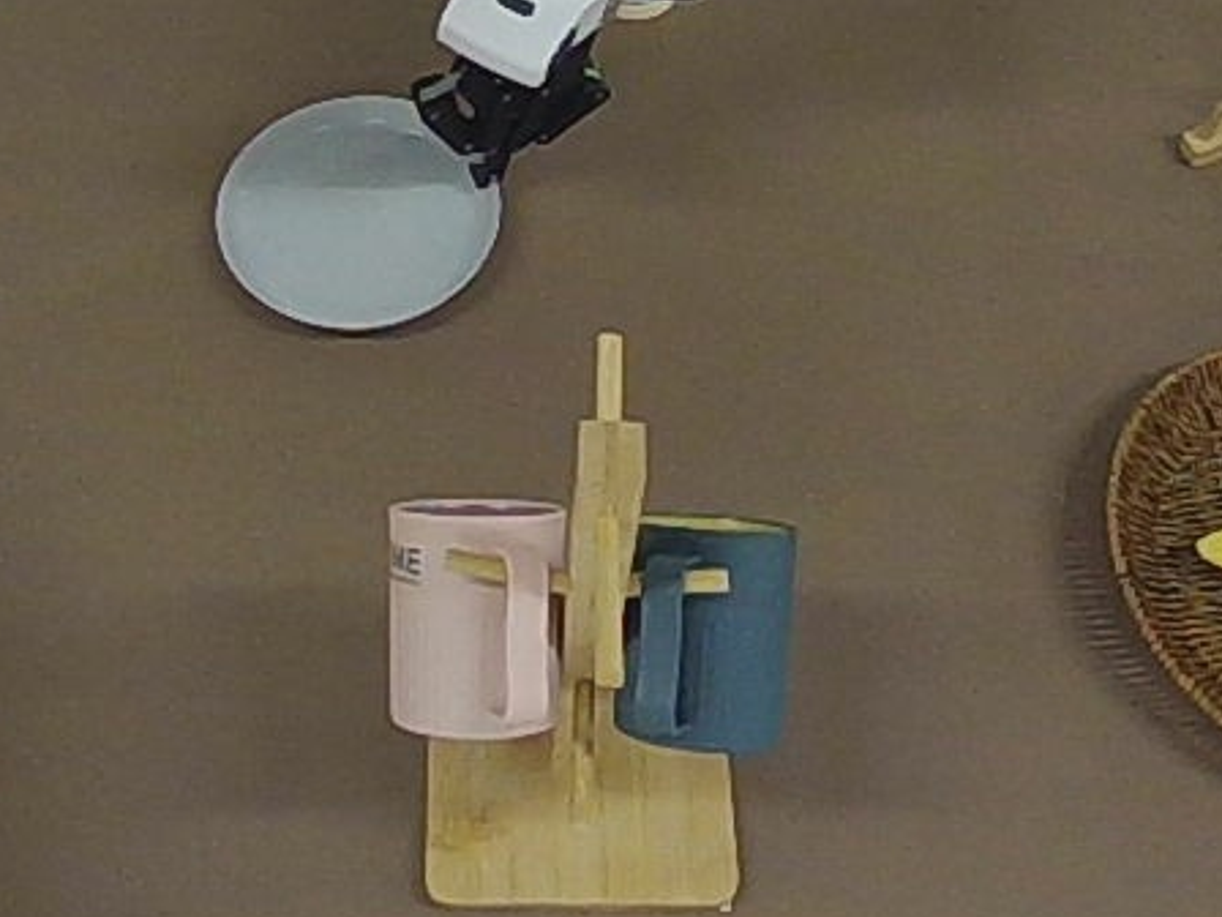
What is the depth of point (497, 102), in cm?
101.8
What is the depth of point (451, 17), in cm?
90.7
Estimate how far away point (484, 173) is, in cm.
109.2
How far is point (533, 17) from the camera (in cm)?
91.0
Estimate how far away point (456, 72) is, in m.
1.019
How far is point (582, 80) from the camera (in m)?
1.055
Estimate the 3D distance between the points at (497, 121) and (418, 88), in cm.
5.4
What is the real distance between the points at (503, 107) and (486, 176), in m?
0.083
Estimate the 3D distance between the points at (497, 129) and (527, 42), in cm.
14.9
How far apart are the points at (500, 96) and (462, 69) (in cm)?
2.9
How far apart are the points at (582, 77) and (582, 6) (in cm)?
13.8
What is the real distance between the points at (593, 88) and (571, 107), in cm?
1.9
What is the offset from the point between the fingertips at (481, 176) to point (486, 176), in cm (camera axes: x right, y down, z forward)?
0.4, 0.1, -1.9
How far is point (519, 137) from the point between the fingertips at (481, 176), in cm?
5.5
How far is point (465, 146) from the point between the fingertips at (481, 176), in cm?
5.9
